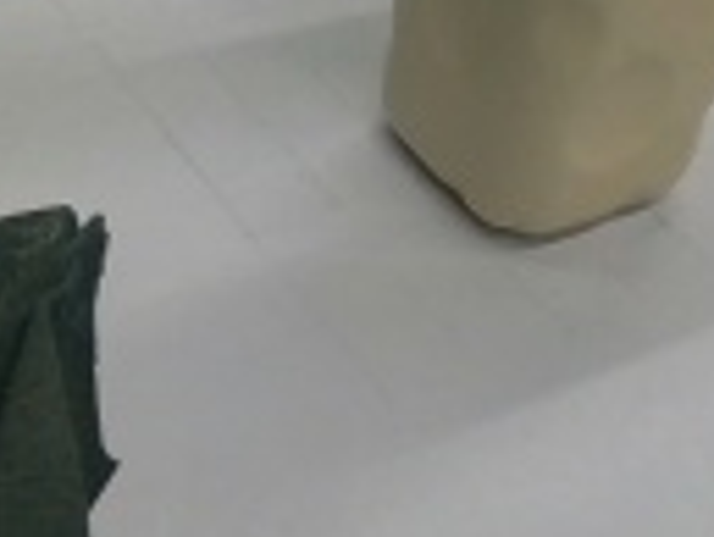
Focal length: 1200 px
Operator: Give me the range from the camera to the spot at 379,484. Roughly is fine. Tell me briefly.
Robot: It's roughly 11 inches from the lens.
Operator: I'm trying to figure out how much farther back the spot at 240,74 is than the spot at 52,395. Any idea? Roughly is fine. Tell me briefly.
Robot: 12 inches.
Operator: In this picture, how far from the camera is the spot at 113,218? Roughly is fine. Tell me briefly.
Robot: It's about 14 inches away.
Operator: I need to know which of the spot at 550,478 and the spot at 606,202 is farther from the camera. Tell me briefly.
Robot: The spot at 606,202 sits farther back.
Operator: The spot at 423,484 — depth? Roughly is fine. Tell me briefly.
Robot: The camera is 11 inches from the spot at 423,484.
